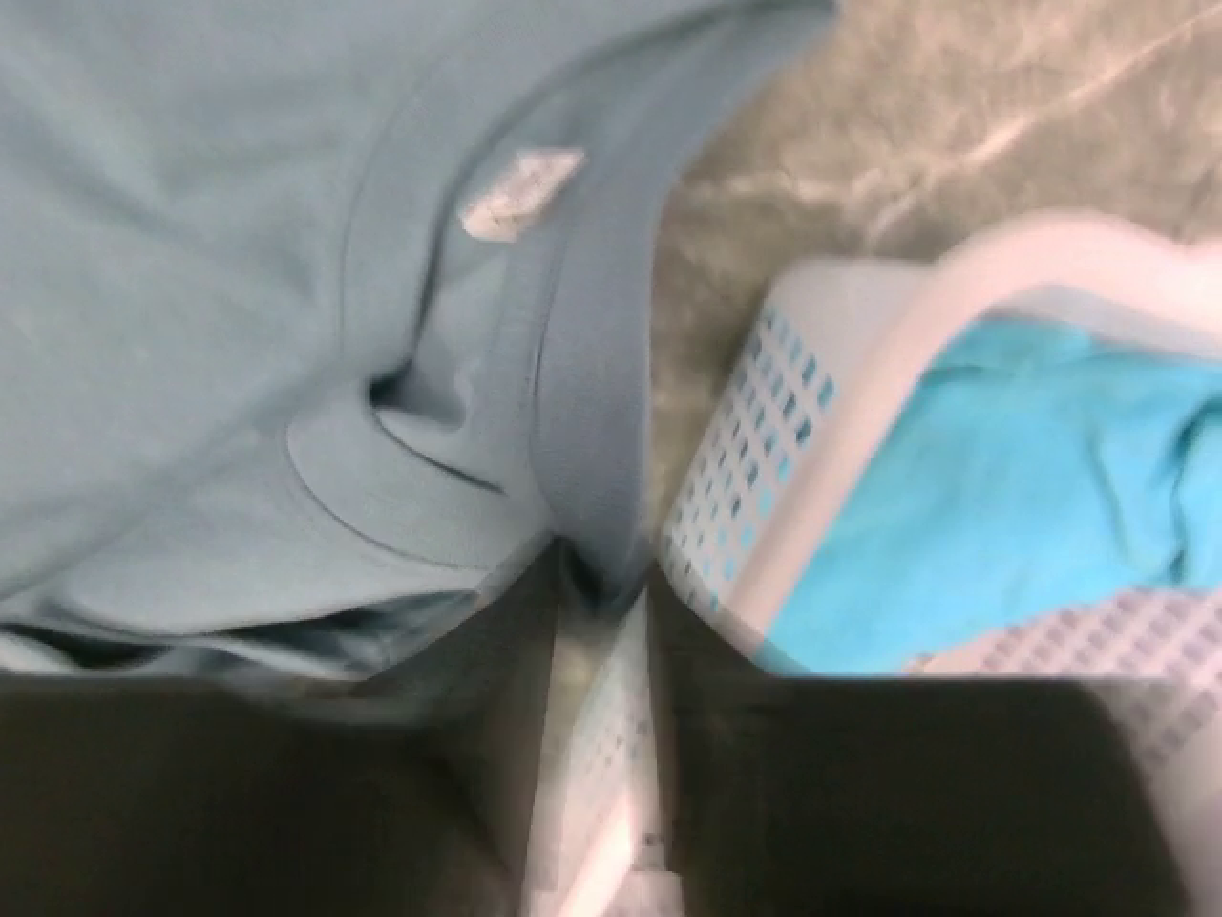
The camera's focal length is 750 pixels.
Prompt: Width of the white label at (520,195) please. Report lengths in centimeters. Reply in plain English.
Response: A gripper closing on the white label at (520,195) needs an opening of about 1.3cm.

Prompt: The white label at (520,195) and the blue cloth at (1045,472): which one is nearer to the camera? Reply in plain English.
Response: Out of the white label at (520,195) and the blue cloth at (1045,472), closest to the camera is the white label.

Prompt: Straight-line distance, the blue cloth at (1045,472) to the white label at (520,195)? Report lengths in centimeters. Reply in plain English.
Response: The actual distance between the blue cloth at (1045,472) and the white label at (520,195) is close to 19.9cm.

